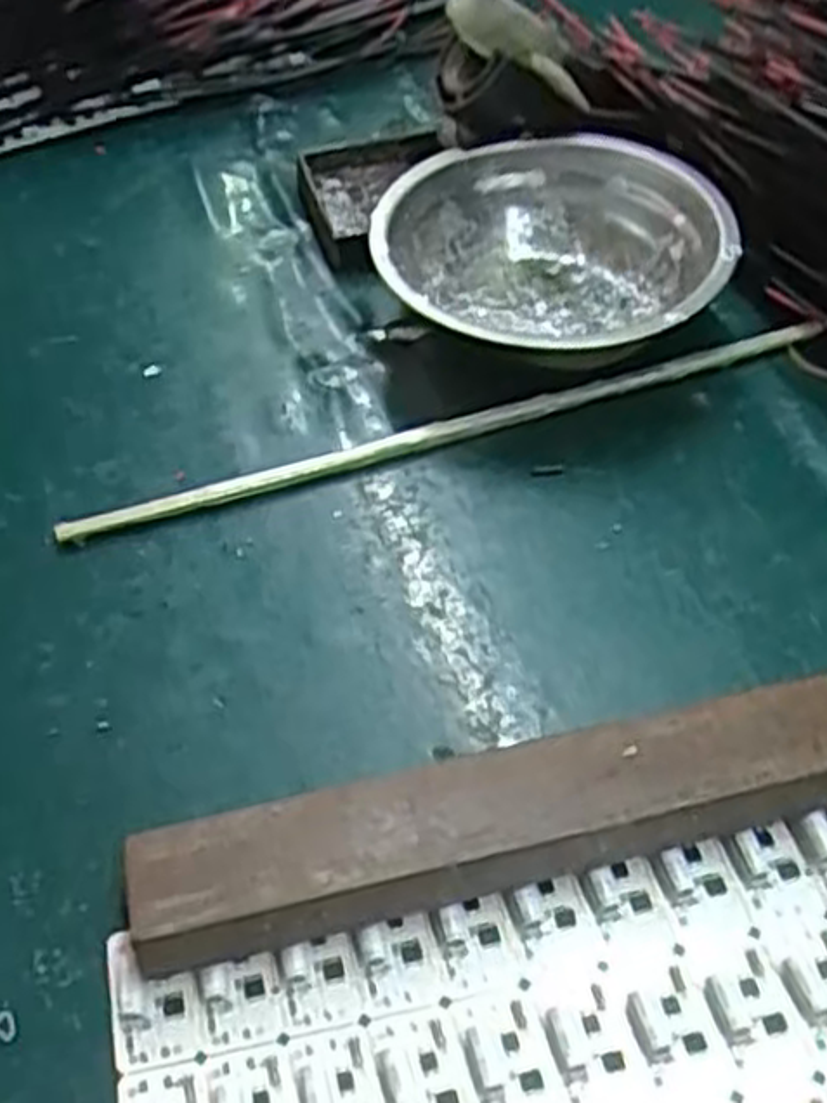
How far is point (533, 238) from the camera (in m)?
0.430
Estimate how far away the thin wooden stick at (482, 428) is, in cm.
40.9
